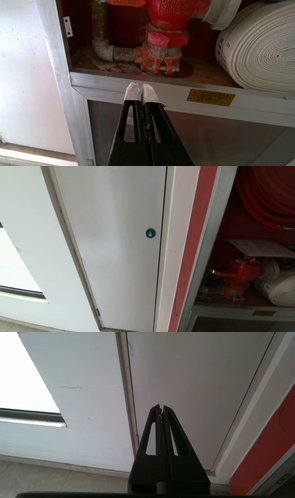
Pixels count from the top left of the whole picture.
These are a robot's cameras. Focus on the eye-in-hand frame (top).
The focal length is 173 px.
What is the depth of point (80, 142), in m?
0.566
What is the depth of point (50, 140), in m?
1.008
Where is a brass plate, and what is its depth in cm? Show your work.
Pixel: (211, 97)
Edges: (188, 94), (232, 100)
Size in pixels = √((232 - 188)² + (100 - 94)²) = 44 px
True size ≈ 9.4 cm
Distance = focal length × true size / size in pixels = 173 × 9.4 / 44 = 37.0 cm
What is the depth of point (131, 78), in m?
0.381
